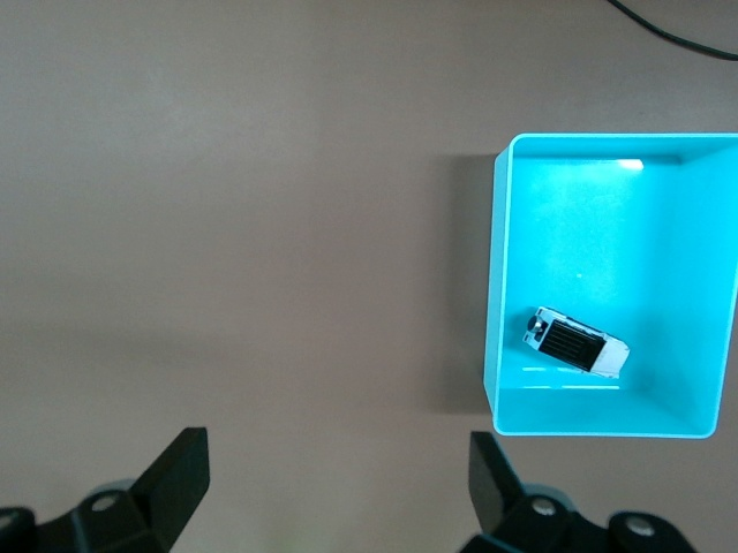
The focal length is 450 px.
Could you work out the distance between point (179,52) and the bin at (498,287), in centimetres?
43.9 cm.
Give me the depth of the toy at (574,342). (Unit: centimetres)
50.5 cm.
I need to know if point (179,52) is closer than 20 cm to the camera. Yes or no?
No.
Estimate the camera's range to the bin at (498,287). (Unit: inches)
18.1 in.
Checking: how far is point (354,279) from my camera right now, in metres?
0.534 m.
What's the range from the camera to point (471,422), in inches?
22.3 in.
